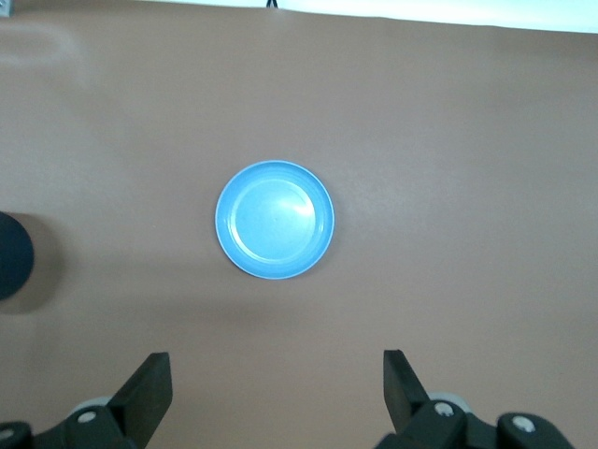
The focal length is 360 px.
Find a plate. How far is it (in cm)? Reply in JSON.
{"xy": [275, 210], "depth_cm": 61.8}
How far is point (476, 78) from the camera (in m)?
0.631
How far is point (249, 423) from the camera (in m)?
0.626
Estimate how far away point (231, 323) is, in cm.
62.5
